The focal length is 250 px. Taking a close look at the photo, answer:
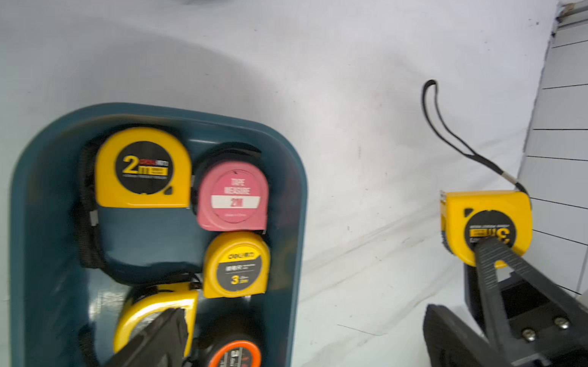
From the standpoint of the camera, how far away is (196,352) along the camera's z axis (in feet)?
0.718

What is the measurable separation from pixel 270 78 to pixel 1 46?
177mm

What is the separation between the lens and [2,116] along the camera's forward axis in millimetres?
158

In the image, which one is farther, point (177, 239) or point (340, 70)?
point (340, 70)

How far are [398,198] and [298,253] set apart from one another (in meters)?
0.197

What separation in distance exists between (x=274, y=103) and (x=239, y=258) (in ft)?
0.441

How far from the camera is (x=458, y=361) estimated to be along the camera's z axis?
0.263 feet

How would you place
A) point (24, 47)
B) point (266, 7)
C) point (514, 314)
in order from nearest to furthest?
point (24, 47)
point (514, 314)
point (266, 7)

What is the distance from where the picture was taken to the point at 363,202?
313mm

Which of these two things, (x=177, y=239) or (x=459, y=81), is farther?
(x=459, y=81)

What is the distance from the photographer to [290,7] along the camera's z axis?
228 mm

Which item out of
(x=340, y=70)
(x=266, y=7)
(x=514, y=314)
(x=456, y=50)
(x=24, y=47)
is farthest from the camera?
(x=456, y=50)

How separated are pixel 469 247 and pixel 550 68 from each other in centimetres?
56.4

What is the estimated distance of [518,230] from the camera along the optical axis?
0.187 m

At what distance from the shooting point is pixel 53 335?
16.4 centimetres

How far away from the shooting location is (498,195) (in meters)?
0.188

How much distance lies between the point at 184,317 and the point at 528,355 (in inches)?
8.85

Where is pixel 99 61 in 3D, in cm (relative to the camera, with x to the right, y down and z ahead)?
(-13.6, -8.0, 17.4)

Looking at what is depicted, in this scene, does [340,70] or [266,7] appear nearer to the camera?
[266,7]

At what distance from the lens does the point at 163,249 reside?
215 mm

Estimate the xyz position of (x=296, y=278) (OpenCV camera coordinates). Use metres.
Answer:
(0.002, 0.070, 0.204)

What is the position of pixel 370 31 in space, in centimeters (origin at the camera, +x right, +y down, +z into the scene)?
(8.4, -15.6, 27.3)

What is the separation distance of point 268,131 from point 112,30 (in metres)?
0.129
